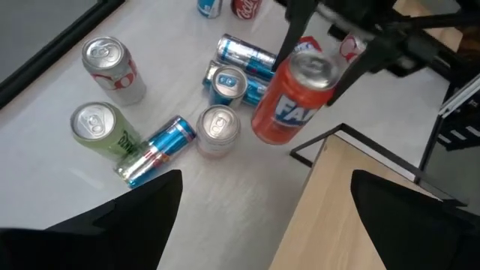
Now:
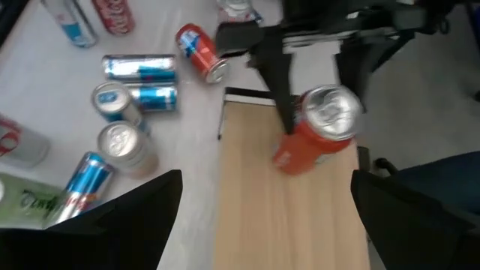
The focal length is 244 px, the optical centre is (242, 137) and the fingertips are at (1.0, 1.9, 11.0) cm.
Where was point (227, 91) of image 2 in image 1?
[342, 128]
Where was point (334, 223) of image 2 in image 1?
out of view
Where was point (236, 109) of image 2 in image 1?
[339, 146]
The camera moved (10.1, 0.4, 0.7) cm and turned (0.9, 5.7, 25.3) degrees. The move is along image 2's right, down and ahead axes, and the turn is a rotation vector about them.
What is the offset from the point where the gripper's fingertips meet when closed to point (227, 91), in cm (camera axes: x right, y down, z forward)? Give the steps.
Match in image 1: (342, 128)
Lens distortion: small
With the camera's turn undone = (342, 128) rotated by (-0.9, -5.7, -25.3) degrees = (303, 97)
Shift in x = 303 - 227 = 76 px
Pixels from centre = 303 - 242 = 61 px
Depth = (focal length * move right - pixels from centre * move ahead) / shift = (244 * 10.1 - 61 * 0.7) / 76 = (2464.4 - 42.7) / 76 = 2421.7 / 76 = 31.9 cm
Right of the camera = (x - centre x) * depth / focal length = (227 - 242) * 31.9 / 244 = -2.0 cm
Down from the camera = (y - centre y) * depth / focal length = (91 - 137) * 31.9 / 244 = -6.0 cm
Offset = (right, down, depth) - fingertips = (-2.0, -6.0, 31.9) - (1.0, 1.9, 11.0) = (-3.0, -7.9, 20.9) cm
Between the fingers? no
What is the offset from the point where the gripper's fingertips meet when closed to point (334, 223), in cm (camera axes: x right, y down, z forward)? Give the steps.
Match in image 1: out of view, so can't triangulate
Depth by eye ≈ 30.8 cm
Right of the camera ≈ 11.8 cm
Down from the camera ≈ 11.0 cm
Offset = (right, down, depth) - fingertips = (11.8, 11.0, 30.8) - (1.0, 1.9, 11.0) = (10.8, 9.1, 19.8) cm
Between the fingers? no
